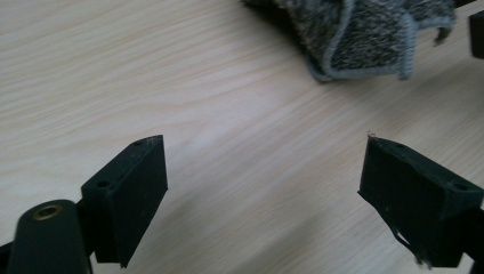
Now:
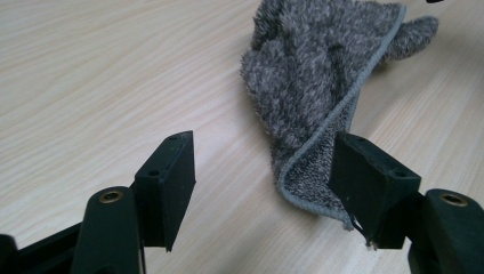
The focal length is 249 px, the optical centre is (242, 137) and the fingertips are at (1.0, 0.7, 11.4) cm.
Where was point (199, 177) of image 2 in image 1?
[199, 162]
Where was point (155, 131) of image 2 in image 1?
[158, 90]
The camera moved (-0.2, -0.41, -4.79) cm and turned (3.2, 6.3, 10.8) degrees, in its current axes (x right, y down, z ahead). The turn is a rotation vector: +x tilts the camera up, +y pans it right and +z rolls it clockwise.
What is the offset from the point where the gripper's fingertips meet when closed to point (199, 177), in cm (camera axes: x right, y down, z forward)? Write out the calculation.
In image 1: (199, 162)
Lens distortion: small
With the camera's turn undone = (199, 162) rotated by (-3.2, -6.3, -10.8) degrees = (177, 187)
Shift in x = 177 - 199 = -22 px
Pixels from centre = 177 - 242 = -65 px
Depth = (focal length × move right - pixels from centre × move ahead) / shift = (249 × (-0.2) - (-65) × (-4.79)) / (-22) = (-49.8 - 311.35) / (-22) = -361.15 / (-22) = 16.4 cm
Right of the camera = (x - centre x) × depth / focal length = (199 - 242) × 16.4 / 249 = -2.8 cm
Down from the camera = (y - centre y) × depth / focal length = (177 - 137) × 16.4 / 249 = 2.6 cm
Offset = (right, down, depth) - fingertips = (-2.8, 2.6, 16.4) - (1.0, 0.7, 11.4) = (-3.8, 1.9, 5.0) cm
Is that point where the fingertips would close? no
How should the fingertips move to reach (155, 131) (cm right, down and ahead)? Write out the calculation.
In image 1: (158, 90)
Lens distortion: small
With the camera's turn undone = (158, 90) rotated by (-3.2, -6.3, -10.8) degrees = (121, 122)
Shift in x = 121 - 155 = -34 px
Pixels from centre = 121 - 242 = -121 px
Depth = (focal length × move right - pixels from centre × move ahead) / shift = (249 × (-0.2) - (-121) × (-4.79)) / (-34) = (-49.8 - 579.59) / (-34) = -629.39 / (-34) = 18.5 cm
Right of the camera = (x - centre x) × depth / focal length = (155 - 242) × 18.5 / 249 = -6.5 cm
Down from the camera = (y - centre y) × depth / focal length = (131 - 137) × 18.5 / 249 = -0.4 cm
Offset = (right, down, depth) - fingertips = (-6.5, -0.4, 18.5) - (1.0, 0.7, 11.4) = (-7.5, -1.1, 7.1) cm
Is that point where the fingertips would close? no
